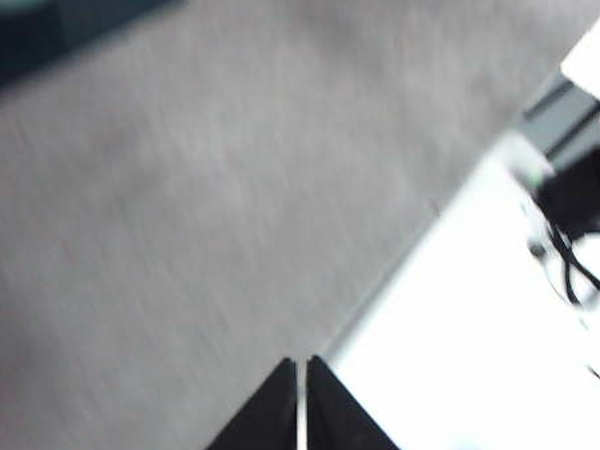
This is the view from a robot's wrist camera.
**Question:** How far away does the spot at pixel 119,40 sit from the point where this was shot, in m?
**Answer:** About 0.41 m

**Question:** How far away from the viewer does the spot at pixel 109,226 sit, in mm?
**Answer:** About 352 mm

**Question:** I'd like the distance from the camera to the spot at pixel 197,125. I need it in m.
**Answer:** About 0.41 m

